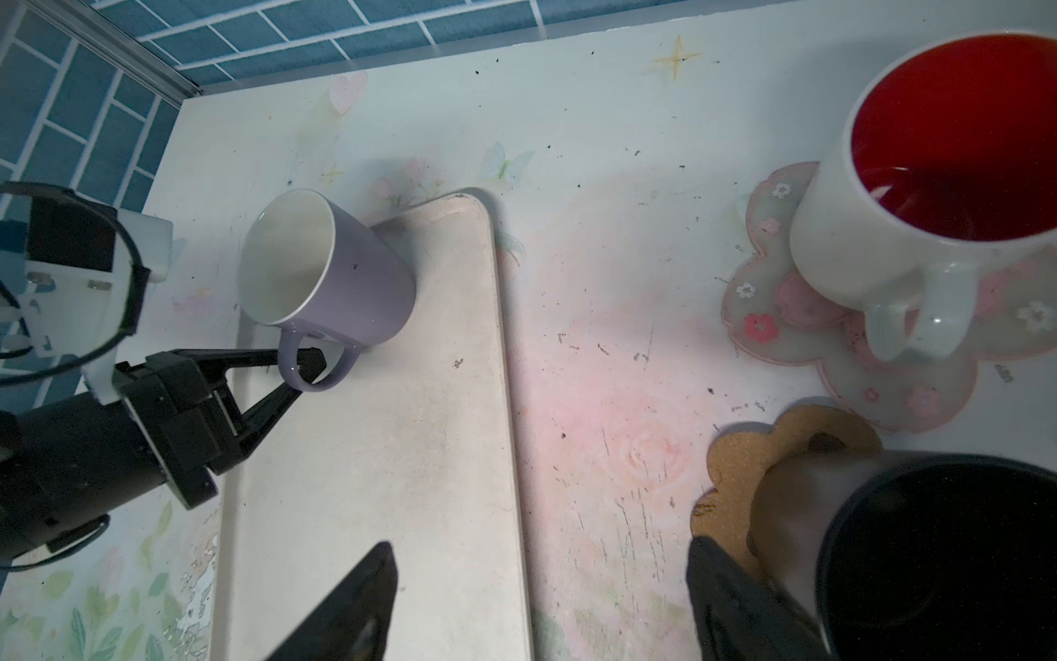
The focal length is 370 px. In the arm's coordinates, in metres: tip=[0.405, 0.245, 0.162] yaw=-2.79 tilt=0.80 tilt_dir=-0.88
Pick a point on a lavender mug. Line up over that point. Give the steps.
Lavender mug: pixel (325, 283)
Where the gripper would land: (614, 498)
Error right in the picture: about -0.157 m
Error up in the picture: about 0.118 m
Picture right, in the arm's axes = (cos(yaw), sin(yaw)) = (cos(-2.79), sin(-2.79)) = (-0.939, -0.344)
Picture up, in the arm's axes = (-sin(yaw), cos(yaw)) = (0.344, -0.939)
Move = error right * picture right + error up * picture up = -0.157 * (-0.939, -0.344) + 0.118 * (0.344, -0.939) = (0.188, -0.057) m
New position = tip + move = (0.405, 0.245) + (0.188, -0.057) = (0.593, 0.188) m
Length of the move = sqrt(0.188^2 + (-0.057)^2) = 0.196 m
Lined up before the move (within 0.02 m)? 0.196 >= 0.02, so no
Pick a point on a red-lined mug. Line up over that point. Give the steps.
Red-lined mug: pixel (933, 127)
Where the gripper would land: (614, 498)
Error right in the picture: about 0.166 m
Error up in the picture: about 0.165 m
Picture right, in the arm's axes = (cos(yaw), sin(yaw)) = (cos(-2.79), sin(-2.79)) = (-0.939, -0.344)
Picture up, in the arm's axes = (-sin(yaw), cos(yaw)) = (0.344, -0.939)
Move = error right * picture right + error up * picture up = 0.166 * (-0.939, -0.344) + 0.165 * (0.344, -0.939) = (-0.099, -0.212) m
New position = tip + move = (0.405, 0.245) + (-0.099, -0.212) = (0.306, 0.033) m
Length of the move = sqrt((-0.099)^2 + (-0.212)^2) = 0.234 m
Lined up before the move (within 0.02 m)? 0.234 >= 0.02, so no
